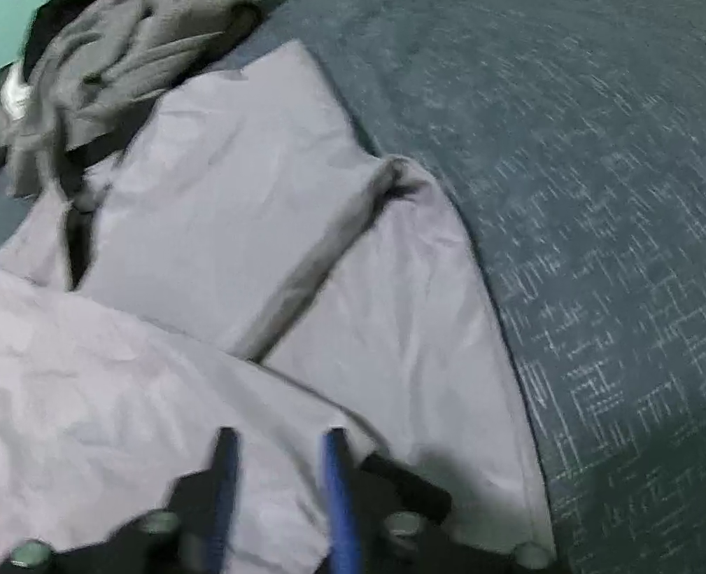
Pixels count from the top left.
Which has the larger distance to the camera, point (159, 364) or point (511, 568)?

point (159, 364)

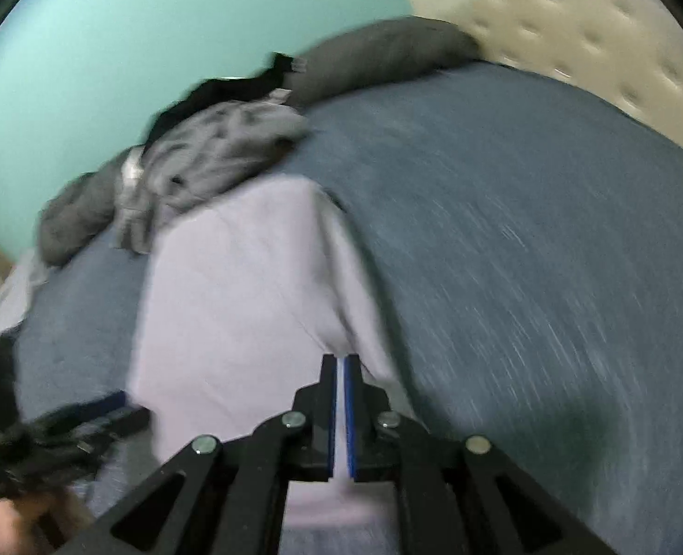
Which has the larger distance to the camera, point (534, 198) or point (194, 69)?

point (194, 69)

